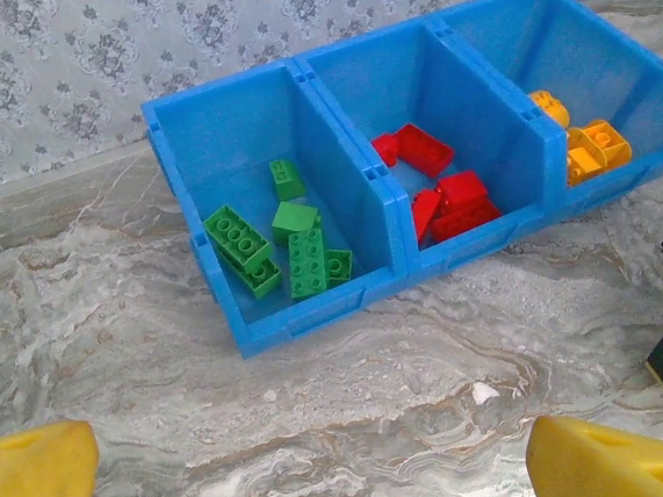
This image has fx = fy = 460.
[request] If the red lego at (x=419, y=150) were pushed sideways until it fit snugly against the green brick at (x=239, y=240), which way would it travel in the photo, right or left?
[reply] left
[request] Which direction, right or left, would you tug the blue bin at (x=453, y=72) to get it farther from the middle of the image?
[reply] right
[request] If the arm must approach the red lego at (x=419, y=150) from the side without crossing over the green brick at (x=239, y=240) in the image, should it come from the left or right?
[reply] right
